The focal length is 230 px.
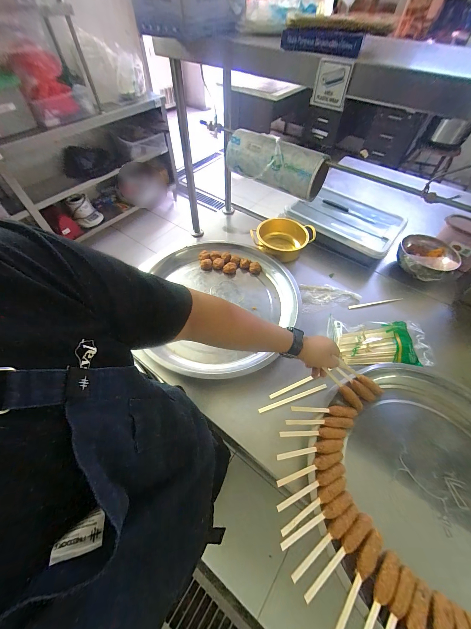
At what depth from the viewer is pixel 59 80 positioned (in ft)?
4.888

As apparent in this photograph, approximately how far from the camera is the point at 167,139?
2.223 m

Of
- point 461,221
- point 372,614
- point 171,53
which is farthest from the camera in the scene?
point 461,221

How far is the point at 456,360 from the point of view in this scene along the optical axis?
26.14 inches

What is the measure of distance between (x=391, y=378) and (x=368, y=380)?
7.4 cm

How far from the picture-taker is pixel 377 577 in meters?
0.381

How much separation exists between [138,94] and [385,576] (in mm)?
2922

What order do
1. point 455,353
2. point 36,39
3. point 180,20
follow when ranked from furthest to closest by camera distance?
1. point 36,39
2. point 455,353
3. point 180,20

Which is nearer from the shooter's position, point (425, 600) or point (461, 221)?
point (425, 600)

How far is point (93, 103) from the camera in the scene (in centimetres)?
175.2

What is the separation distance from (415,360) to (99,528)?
0.720 m

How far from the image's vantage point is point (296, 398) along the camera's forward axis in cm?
56.0

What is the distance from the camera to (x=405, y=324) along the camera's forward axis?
656mm

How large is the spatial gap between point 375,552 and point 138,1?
1059 mm

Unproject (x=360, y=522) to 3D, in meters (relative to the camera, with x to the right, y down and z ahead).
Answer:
(0.224, 0.373, 0.419)

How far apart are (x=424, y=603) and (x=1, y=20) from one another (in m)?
2.695

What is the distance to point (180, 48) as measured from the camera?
0.472 metres

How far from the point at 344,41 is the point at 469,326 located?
0.755 m

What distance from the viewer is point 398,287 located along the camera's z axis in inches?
31.27

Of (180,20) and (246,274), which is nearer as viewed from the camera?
(180,20)

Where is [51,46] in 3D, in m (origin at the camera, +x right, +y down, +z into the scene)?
(-1.189, -1.731, 1.510)

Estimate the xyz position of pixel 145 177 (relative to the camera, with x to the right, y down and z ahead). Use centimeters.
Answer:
(-88.5, -134.2, 229.6)
